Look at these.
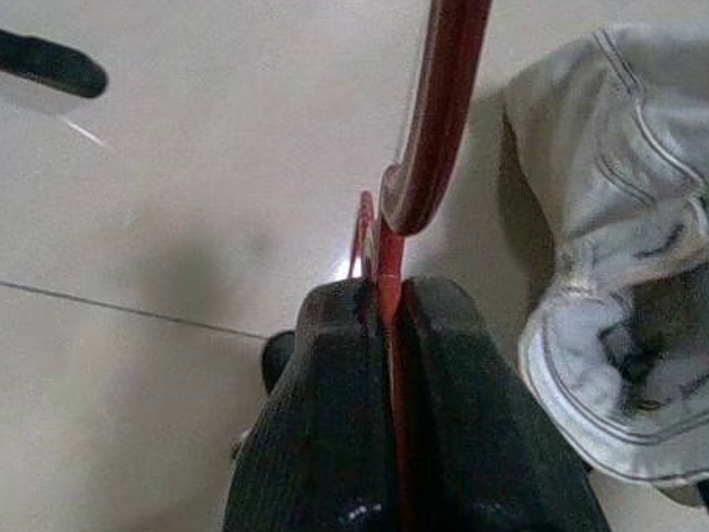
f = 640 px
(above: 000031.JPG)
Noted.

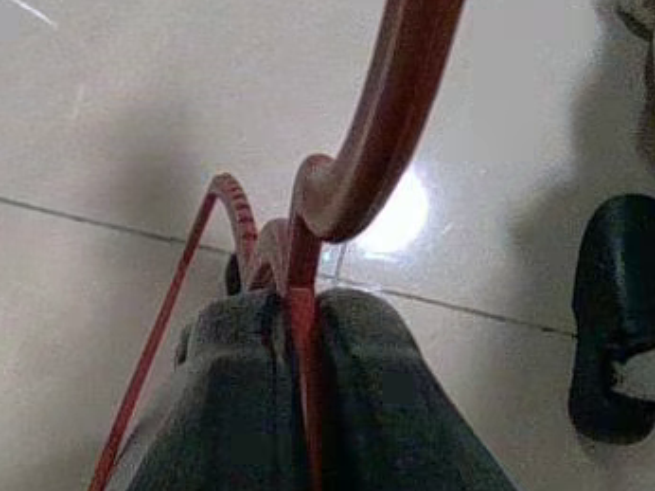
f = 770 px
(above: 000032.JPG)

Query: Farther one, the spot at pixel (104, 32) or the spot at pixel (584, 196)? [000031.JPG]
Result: The spot at pixel (104, 32) is further.
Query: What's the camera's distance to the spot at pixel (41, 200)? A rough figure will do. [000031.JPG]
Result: Close to 61 cm.
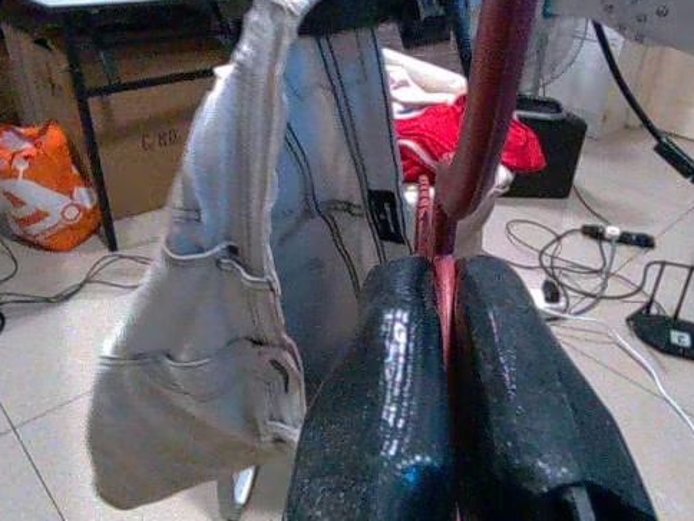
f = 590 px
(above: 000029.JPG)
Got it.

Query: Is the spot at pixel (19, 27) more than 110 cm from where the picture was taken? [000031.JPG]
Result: No.
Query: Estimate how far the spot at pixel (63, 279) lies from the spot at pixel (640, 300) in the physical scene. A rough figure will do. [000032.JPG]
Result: My estimate is 44 cm.
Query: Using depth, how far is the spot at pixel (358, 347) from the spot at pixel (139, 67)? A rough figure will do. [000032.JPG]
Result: Best guess: 55 cm.
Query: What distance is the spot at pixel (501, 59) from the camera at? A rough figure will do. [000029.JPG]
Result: It's about 7 cm away.
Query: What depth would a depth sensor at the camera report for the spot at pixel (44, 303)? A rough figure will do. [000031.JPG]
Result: Around 62 cm.
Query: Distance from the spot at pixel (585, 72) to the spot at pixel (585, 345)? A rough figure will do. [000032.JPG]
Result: approx 21 cm
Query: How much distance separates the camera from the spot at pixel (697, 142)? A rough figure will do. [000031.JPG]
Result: Close to 38 cm.
